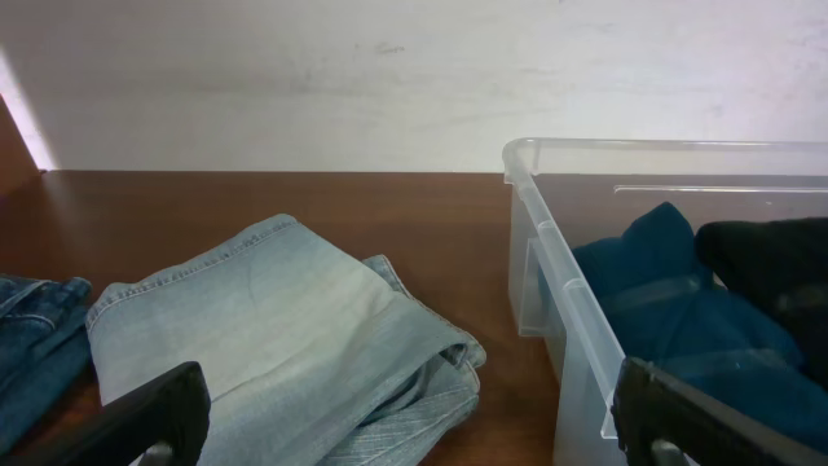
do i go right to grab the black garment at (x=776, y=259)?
yes
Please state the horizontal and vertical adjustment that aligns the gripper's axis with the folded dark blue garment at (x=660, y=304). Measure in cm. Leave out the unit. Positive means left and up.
[-15.2, -8.1]
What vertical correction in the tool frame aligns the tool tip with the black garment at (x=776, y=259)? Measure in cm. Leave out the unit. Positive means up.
-6.3
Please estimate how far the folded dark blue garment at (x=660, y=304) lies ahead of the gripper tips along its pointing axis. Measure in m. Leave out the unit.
0.142
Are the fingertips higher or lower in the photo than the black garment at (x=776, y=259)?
lower
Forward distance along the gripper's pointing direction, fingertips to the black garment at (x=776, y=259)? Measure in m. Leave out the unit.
0.168
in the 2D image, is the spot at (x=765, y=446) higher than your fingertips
no
